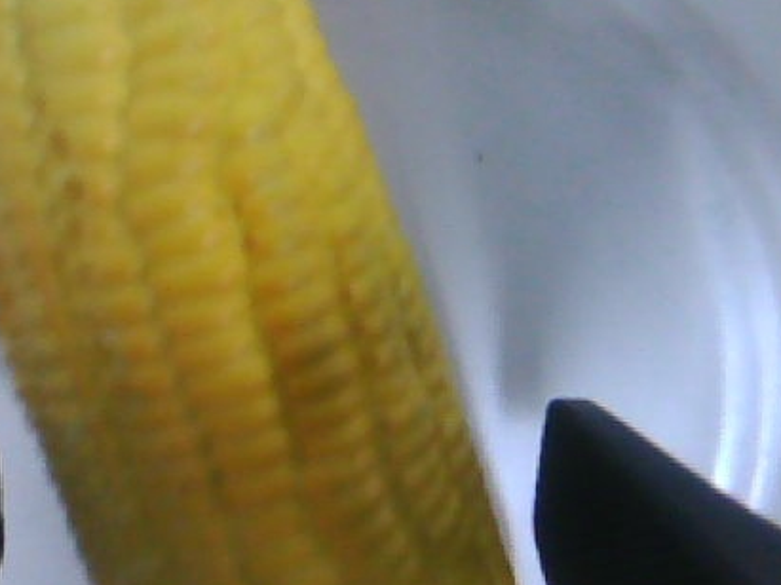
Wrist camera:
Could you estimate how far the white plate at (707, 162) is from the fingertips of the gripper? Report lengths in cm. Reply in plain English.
From the end effector fingertips to the white plate at (707, 162) it is 7.1cm.

